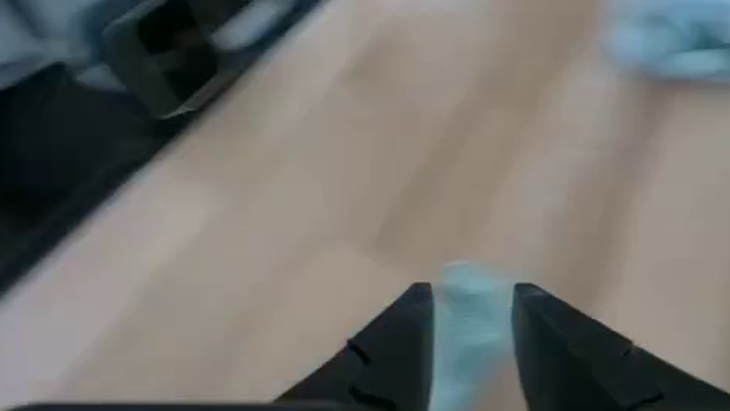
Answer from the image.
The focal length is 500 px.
(1) quick one: wrist camera frame, up or down for the fingers to point at the packet
Solution: down
(2) The packet: still ahead of the fingertips after they advance 20 millimeters in the direction they face? True or false?
Solution: true
